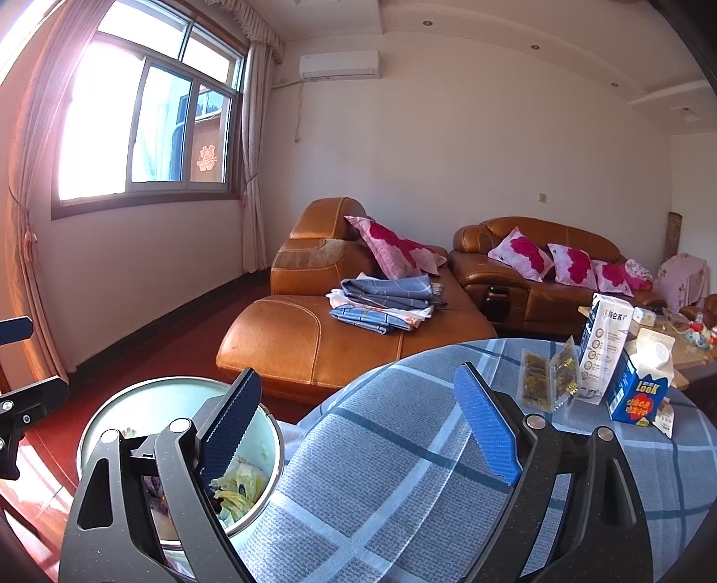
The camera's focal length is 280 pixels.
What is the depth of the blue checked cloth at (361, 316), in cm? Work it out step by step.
Real size ≈ 28.3 cm
Edge pixels: (332, 309), (409, 330)
Size in pixels = √((409 − 332)² + (330 − 309)²) = 80 px
Distance from the camera = focal length × real size ÷ size in pixels = 280 × 28.3 ÷ 80 = 99.0 cm
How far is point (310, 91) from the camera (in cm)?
226.4
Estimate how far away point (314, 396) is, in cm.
81.5
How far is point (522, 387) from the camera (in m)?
0.276
